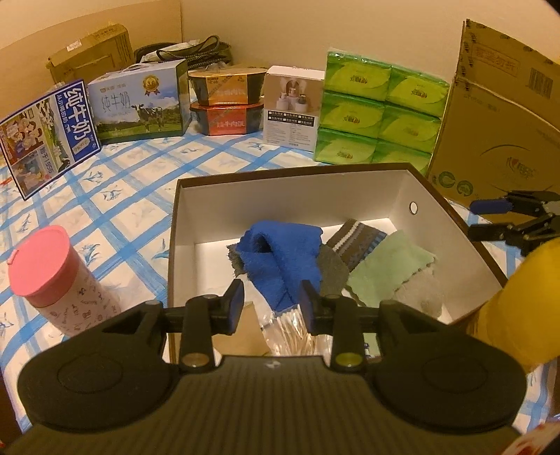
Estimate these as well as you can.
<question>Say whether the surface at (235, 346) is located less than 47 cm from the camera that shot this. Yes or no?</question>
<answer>yes</answer>
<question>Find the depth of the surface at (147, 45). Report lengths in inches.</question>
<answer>45.4 in</answer>
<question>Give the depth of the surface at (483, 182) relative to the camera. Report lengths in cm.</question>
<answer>42.2 cm</answer>
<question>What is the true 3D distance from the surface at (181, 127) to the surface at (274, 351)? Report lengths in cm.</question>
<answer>61.1 cm</answer>
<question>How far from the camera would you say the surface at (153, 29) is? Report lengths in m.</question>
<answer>1.134 m</answer>
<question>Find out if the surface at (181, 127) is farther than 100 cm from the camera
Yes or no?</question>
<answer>no</answer>
